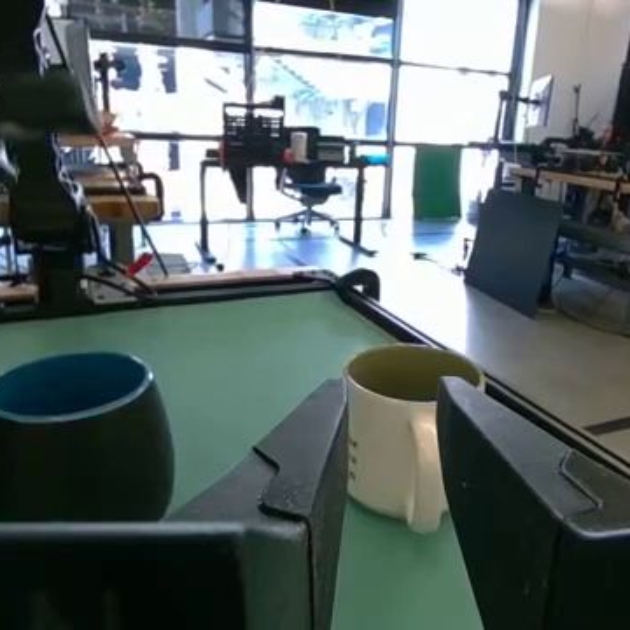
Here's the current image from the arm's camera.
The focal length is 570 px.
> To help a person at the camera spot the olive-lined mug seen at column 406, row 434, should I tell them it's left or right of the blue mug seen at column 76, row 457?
right
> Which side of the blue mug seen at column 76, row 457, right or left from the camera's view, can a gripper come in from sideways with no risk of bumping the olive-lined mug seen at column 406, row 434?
left
